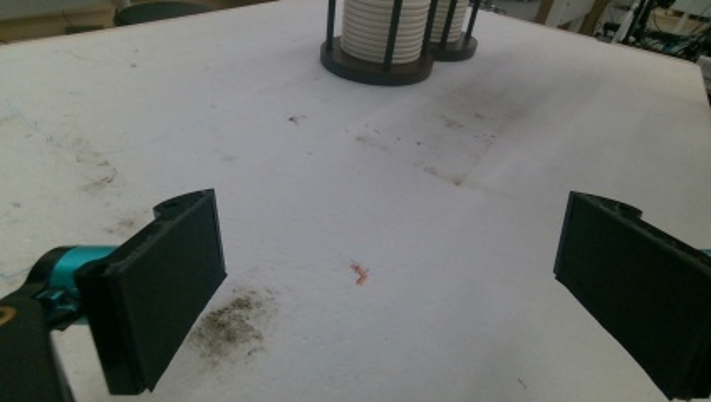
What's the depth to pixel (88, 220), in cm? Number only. 16.5
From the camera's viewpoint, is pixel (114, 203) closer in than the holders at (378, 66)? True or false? True.
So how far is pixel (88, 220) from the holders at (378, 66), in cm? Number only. 24.3
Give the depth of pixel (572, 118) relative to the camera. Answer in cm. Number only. 30.7
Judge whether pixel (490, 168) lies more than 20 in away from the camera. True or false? False.
